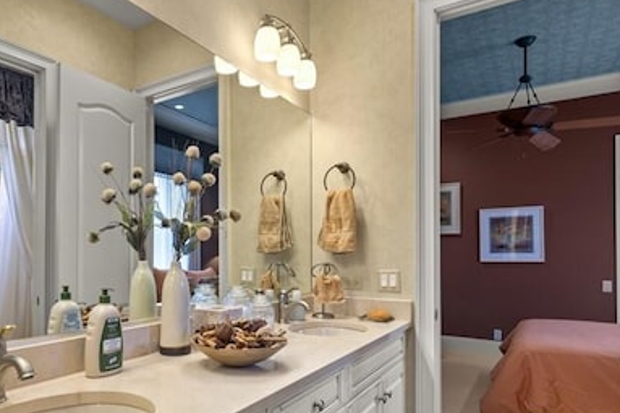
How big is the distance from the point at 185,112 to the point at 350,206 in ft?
3.58

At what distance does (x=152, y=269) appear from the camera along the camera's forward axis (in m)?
1.53

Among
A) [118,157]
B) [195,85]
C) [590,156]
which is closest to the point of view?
[118,157]

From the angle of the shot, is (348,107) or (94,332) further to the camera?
(348,107)

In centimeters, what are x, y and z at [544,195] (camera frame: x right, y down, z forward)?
(244, -9, 521)

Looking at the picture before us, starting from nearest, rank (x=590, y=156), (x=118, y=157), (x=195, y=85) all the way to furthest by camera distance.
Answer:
1. (x=118, y=157)
2. (x=195, y=85)
3. (x=590, y=156)

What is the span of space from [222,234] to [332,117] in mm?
1036

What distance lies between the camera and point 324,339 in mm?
1805

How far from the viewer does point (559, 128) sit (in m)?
5.19

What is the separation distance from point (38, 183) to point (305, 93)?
189 centimetres

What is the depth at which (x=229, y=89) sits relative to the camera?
2.22m

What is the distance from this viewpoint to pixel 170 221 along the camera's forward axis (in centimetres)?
157

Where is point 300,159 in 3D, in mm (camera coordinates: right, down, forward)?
(-79, -274, 2732)

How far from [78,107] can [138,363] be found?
85 cm

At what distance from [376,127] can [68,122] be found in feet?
5.54

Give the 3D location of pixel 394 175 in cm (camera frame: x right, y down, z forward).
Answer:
(43, -15, 251)

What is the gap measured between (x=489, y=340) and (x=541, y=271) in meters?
0.94

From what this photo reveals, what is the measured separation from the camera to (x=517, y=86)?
5136 millimetres

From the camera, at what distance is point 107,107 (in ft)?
4.84

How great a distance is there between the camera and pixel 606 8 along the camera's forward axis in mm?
3631

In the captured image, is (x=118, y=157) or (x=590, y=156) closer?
(x=118, y=157)

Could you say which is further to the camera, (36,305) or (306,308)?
(306,308)

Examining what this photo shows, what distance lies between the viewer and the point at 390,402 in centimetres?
207
